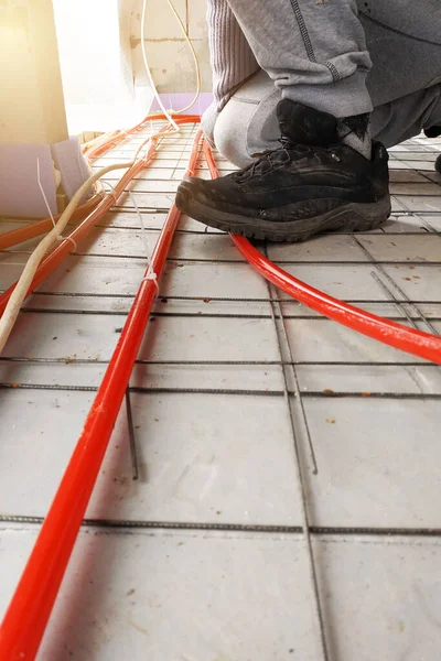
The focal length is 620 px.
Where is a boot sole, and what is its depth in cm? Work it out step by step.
Position in the image: (289, 228)
Opposite edges: (179, 208), (386, 219)
Apparent span = √((386 − 179)² + (219 − 208)²) = 207 px
True span ≈ 29.1 cm
Distance = focal length × true span ÷ apparent span = 620 × 29.1 ÷ 207 = 87.2 cm
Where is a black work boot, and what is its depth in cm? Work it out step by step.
Position in the image: (296, 185)
Opposite edges: (179, 207), (386, 168)
Apparent span = √((386 − 179)² + (207 − 168)²) = 211 px
True span ≈ 29.4 cm
Distance = focal length × true span ÷ apparent span = 620 × 29.4 ÷ 211 = 86.4 cm
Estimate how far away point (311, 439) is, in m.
0.55
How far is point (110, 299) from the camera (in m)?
0.73
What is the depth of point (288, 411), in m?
0.57
